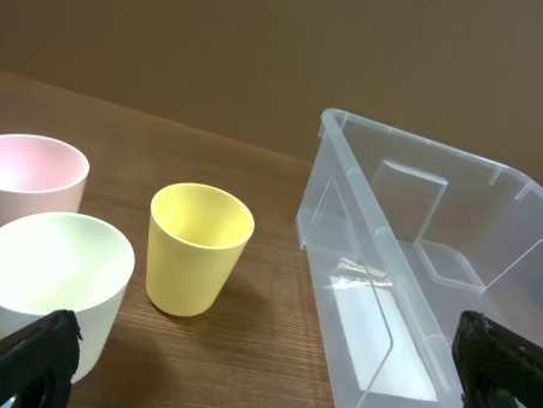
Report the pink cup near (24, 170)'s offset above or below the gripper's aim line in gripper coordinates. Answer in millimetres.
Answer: You'd move 45 mm down.
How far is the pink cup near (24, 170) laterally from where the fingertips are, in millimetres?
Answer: Something like 188 mm left.
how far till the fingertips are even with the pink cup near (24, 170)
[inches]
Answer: Roughly 8.1 in.
